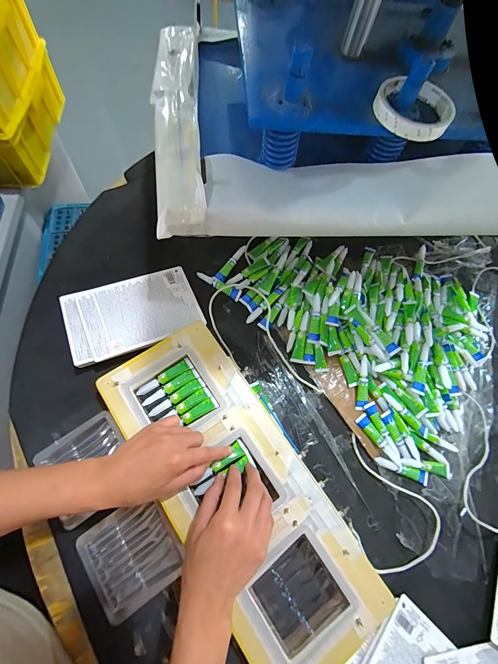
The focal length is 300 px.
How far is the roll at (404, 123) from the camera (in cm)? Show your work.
Edge pixels: (372, 109), (456, 109)
Actual span ≈ 9.8 cm
Span in pixels = 456 − 372 = 84 px
Depth = focal length × actual span ÷ span in pixels = 300 × 9.8 ÷ 84 = 35.0 cm
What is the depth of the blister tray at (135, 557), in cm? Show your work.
Edge pixels: (106, 516), (151, 599)
Actual span ≈ 11.5 cm
Span in pixels = √((151 − 106)² + (599 − 516)²) = 94 px
Depth = focal length × actual span ÷ span in pixels = 300 × 11.5 ÷ 94 = 36.7 cm
